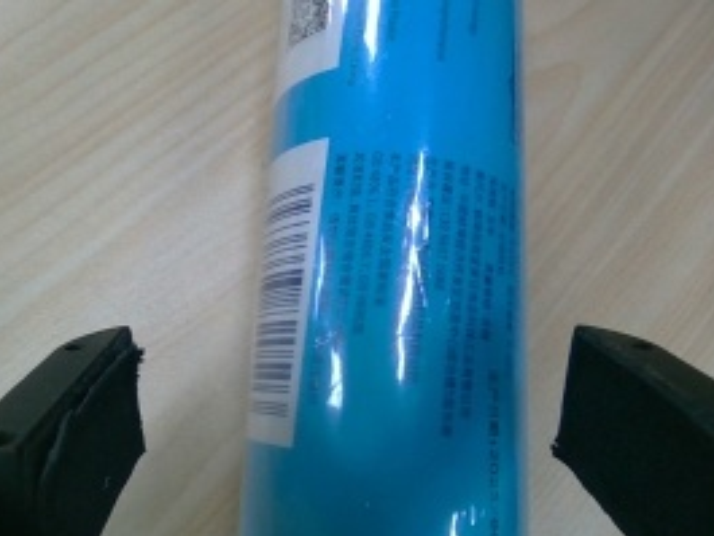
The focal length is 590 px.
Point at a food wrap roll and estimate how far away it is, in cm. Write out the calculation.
Position in the image: (389, 324)
Opposite edges: (257, 323), (521, 323)
Span in pixels = 521 - 257 = 264 px
Real span ≈ 5.0 cm
Depth = focal length * real span / span in pixels = 590 * 5.0 / 264 = 11.2 cm
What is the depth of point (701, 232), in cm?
19.1
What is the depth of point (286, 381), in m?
0.111
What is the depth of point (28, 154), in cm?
15.7
